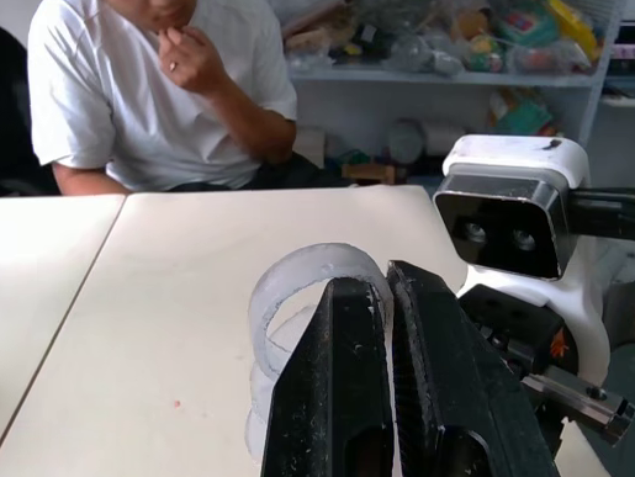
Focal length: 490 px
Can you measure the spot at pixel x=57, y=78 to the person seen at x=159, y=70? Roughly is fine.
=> ~16 cm
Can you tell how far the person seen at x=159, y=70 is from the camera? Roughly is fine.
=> ~81 cm
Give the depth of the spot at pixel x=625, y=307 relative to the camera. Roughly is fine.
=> ~23 cm
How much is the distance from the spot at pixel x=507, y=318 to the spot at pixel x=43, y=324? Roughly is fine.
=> ~39 cm
